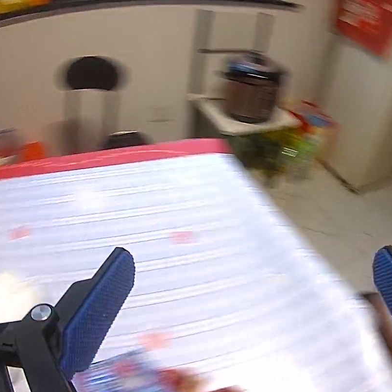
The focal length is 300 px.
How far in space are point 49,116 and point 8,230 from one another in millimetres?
979

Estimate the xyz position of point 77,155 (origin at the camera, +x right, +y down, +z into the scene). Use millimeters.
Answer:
(-237, -73, 558)

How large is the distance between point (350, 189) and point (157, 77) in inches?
49.51

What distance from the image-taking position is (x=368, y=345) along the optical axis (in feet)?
0.886

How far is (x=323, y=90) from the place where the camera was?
1609 mm

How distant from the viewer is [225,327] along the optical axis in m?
0.332

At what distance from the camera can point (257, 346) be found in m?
0.313

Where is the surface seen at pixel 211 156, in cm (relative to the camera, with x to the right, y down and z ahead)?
(2.9, -7.5, 57.4)

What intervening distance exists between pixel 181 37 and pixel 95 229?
1.101m

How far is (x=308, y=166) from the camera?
1.583 metres

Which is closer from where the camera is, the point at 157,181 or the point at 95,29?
the point at 157,181

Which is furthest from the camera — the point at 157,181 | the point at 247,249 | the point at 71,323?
the point at 157,181

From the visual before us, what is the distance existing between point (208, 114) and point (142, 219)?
94.8 centimetres

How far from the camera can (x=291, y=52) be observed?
4.847 feet

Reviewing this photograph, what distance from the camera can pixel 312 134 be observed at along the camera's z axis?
4.950 ft

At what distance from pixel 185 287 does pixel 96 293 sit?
29.7 centimetres

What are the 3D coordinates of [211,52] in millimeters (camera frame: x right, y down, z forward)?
(52, -686, 1330)

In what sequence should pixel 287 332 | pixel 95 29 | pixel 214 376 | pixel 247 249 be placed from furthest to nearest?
pixel 95 29 > pixel 247 249 > pixel 287 332 > pixel 214 376

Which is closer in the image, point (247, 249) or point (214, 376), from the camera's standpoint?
point (214, 376)

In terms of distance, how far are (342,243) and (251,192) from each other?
3.489 ft

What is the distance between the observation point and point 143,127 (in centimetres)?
148.4

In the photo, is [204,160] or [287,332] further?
[204,160]

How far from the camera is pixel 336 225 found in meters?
1.412
